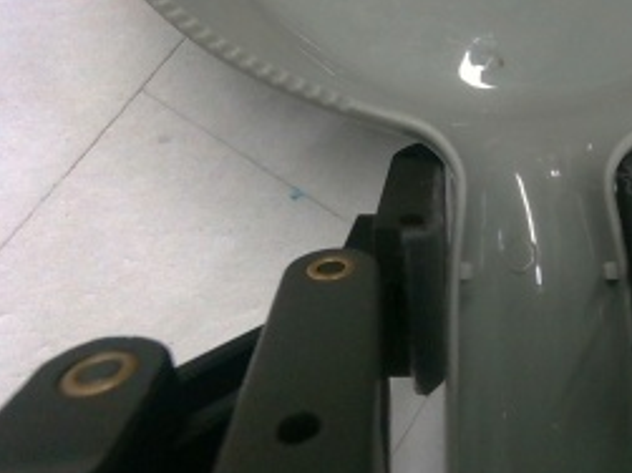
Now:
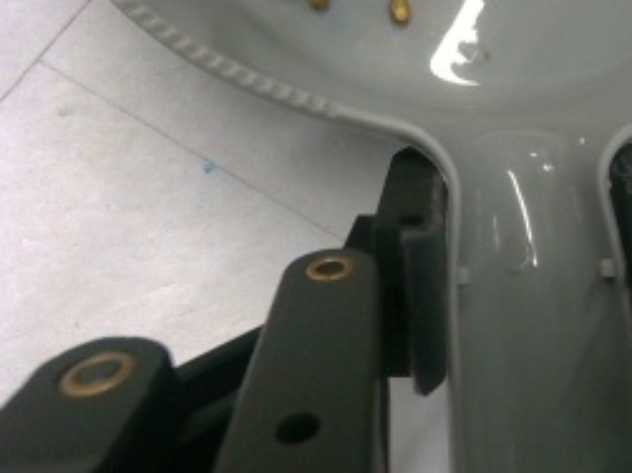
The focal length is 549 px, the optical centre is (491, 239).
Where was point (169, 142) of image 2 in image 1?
[260, 169]
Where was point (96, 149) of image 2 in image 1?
[192, 175]
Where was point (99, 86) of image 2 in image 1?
[195, 115]
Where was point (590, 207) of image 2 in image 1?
moved
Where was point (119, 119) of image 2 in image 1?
[213, 147]
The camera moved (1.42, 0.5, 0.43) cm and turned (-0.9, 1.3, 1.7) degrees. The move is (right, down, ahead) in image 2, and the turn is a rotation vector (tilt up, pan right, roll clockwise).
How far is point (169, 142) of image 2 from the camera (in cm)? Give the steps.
In image 1: (260, 169)
Lens distortion: small
With the camera's turn undone = (260, 169) rotated by (0.9, -1.3, -1.7) degrees = (243, 167)
Shift in x = 243 − 169 = 74 px
Pixels from centre = 243 − 491 = -248 px
Depth = (focal length × move right − pixels from centre × move ahead) ÷ shift = (549 × 1.42 − (-248) × 0.43) ÷ 74 = (779.58 − (-106.64)) ÷ 74 = 886.22 ÷ 74 = 12.0 cm
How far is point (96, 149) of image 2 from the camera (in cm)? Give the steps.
In image 1: (192, 175)
Lens distortion: small
With the camera's turn undone = (192, 175) rotated by (0.9, -1.3, -1.7) degrees = (173, 175)
Shift in x = 173 − 96 = 77 px
Pixels from centre = 173 − 491 = -318 px
Depth = (focal length × move right − pixels from centre × move ahead) ÷ shift = (549 × 1.42 − (-318) × 0.43) ÷ 77 = (779.58 − (-136.74)) ÷ 77 = 916.32 ÷ 77 = 11.9 cm
